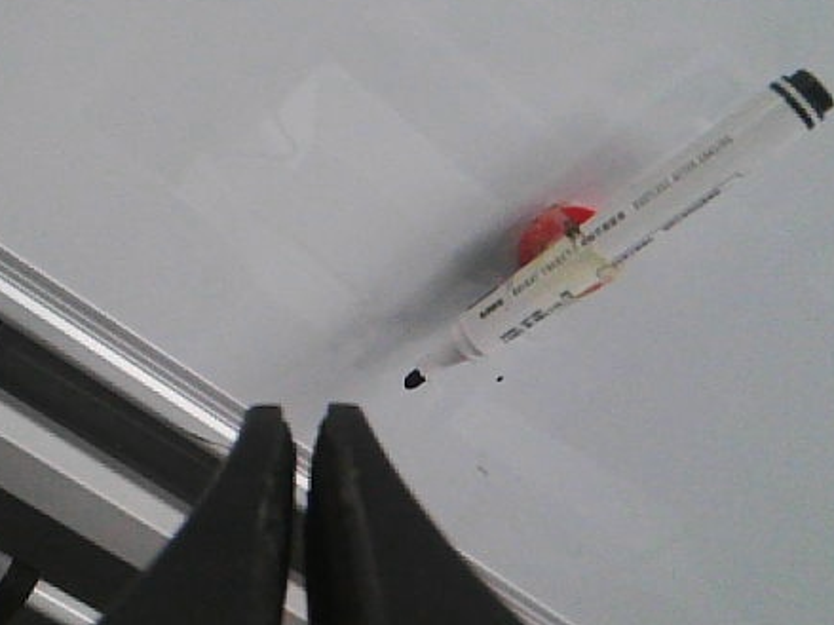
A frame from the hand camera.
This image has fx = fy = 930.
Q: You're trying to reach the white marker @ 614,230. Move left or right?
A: right
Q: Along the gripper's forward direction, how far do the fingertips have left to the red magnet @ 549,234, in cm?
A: 14.4
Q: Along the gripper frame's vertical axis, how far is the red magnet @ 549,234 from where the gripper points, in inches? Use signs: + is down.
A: 1.1
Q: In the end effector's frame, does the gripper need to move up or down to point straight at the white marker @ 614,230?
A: down
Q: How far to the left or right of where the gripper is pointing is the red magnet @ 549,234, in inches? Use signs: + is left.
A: -2.7
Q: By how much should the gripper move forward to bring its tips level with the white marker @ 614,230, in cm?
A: 13.2
